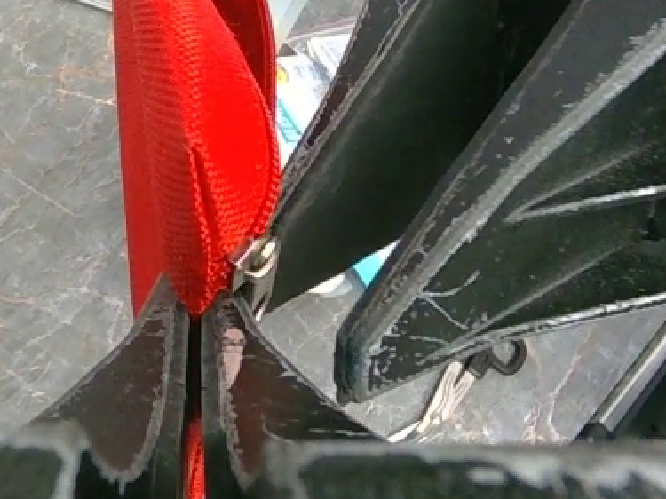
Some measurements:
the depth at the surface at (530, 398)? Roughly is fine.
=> Roughly 0.55 m.
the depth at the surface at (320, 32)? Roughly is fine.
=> Roughly 0.57 m.
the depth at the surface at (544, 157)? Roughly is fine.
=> Roughly 0.12 m.
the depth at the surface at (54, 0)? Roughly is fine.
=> Roughly 0.51 m.
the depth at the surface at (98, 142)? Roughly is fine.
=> Roughly 0.49 m.
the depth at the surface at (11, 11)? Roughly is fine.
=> Roughly 0.49 m.
